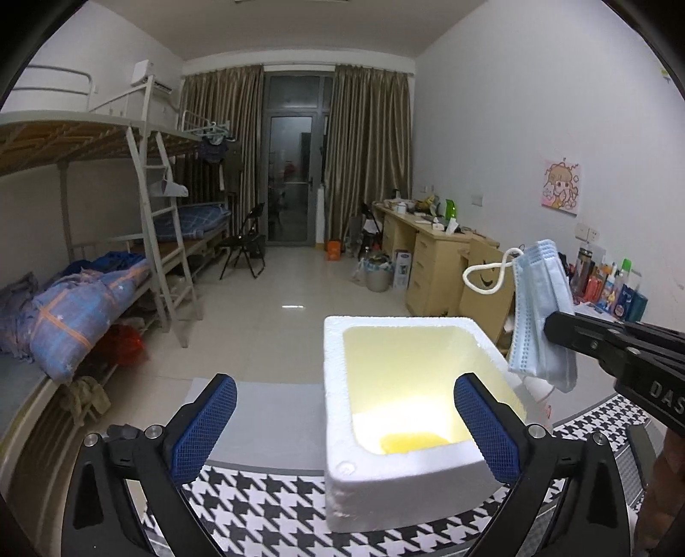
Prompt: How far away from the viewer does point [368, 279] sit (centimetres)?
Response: About 252.2 centimetres from the camera.

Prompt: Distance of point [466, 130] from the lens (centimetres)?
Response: I'd say 192.9 centimetres.

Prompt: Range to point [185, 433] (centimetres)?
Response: It's roughly 6.5 centimetres from the lens.

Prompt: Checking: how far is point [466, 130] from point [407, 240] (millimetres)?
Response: Roughly 1275 millimetres.

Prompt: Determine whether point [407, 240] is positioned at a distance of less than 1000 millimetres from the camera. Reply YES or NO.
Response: NO.

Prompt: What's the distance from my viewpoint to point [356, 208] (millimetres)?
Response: 3472 millimetres from the camera.

